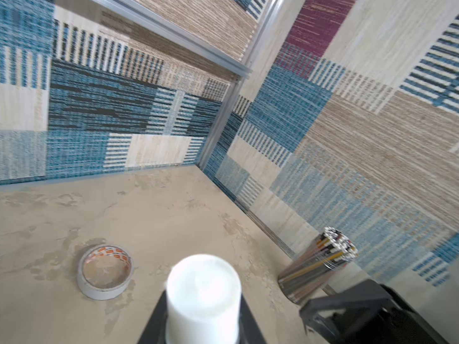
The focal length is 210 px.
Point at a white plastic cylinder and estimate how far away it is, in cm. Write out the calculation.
Location: (203, 283)
Opposite edges: (167, 314), (238, 315)
Size in pixels = sqrt((238 - 167)^2 + (315 - 314)^2) = 71 px
Actual size ≈ 2.1 cm
Distance = focal length * actual size / size in pixels = 210 * 2.1 / 71 = 6.2 cm
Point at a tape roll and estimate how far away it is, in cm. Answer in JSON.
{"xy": [104, 250], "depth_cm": 40.6}
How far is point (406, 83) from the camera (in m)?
0.499
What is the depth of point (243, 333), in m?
0.069
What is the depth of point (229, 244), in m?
0.598
